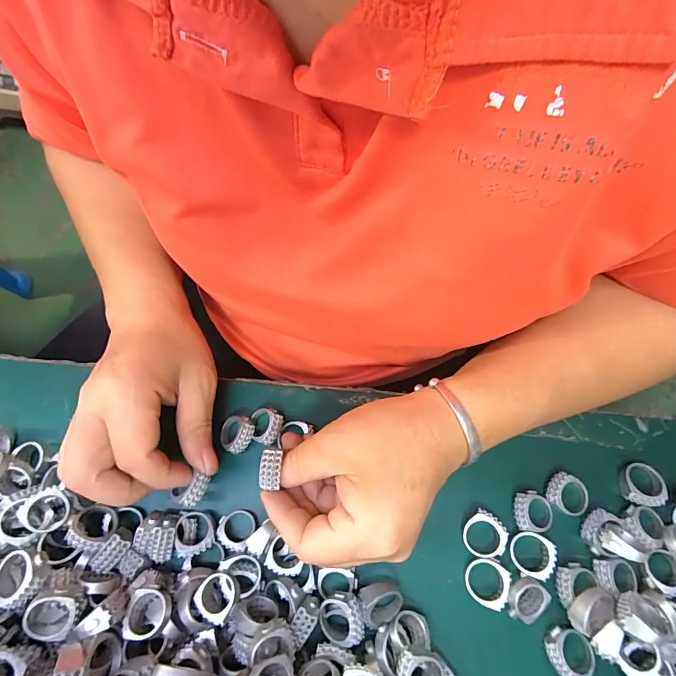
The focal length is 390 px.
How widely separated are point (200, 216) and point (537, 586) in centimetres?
27.9

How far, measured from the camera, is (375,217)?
0.187 m

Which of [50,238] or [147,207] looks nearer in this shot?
[147,207]

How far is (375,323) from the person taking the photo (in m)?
0.226

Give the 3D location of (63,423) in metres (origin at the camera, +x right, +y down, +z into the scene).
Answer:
(-0.191, 0.059, 0.268)

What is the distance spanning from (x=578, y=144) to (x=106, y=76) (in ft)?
0.643

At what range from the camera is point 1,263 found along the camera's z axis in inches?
41.03

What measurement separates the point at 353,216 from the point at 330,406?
0.434 feet

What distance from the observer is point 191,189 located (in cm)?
20.5

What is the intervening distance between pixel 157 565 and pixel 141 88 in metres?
0.249

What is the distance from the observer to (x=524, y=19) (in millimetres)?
113

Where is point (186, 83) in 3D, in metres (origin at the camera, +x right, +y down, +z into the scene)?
(-0.067, -0.112, 0.170)

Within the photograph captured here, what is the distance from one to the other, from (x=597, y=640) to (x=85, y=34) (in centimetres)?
37.8

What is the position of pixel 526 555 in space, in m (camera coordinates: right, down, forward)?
(0.113, 0.130, 0.231)

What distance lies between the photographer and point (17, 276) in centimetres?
105.3

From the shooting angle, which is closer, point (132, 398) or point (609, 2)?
point (609, 2)

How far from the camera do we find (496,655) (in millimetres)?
218

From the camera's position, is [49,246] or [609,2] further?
[49,246]

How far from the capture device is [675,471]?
0.248 metres

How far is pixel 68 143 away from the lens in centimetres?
26.3

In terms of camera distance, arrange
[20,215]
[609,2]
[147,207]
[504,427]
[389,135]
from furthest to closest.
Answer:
[20,215]
[147,207]
[504,427]
[389,135]
[609,2]

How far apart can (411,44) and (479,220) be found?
6.8cm

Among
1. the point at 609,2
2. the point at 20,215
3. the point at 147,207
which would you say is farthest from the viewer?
the point at 20,215
